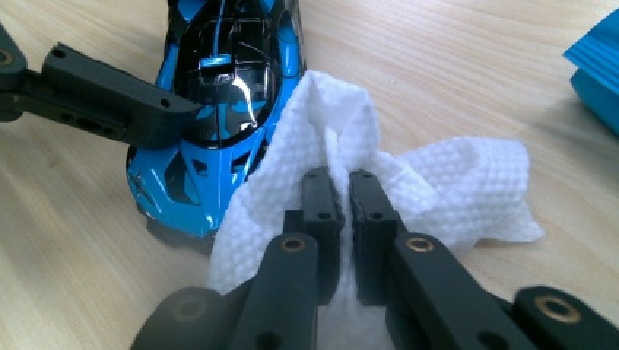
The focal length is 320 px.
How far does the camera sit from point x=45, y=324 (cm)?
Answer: 10.6 cm from the camera.
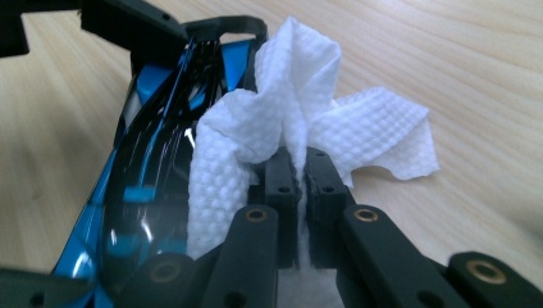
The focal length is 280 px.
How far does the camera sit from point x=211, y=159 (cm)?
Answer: 7.4 cm from the camera.
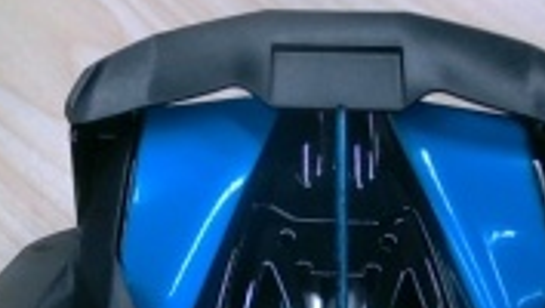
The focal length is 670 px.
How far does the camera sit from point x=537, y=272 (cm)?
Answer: 7.5 cm from the camera.
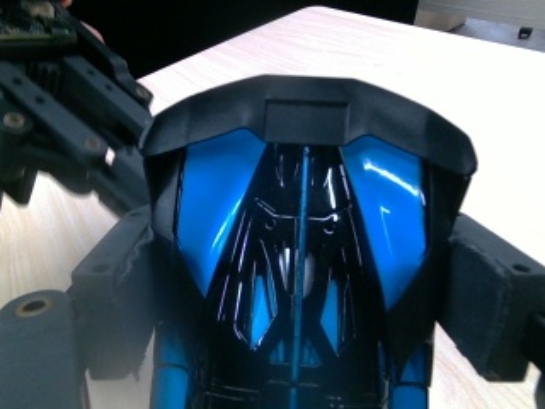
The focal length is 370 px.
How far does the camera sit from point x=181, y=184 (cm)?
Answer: 7.7 cm from the camera.
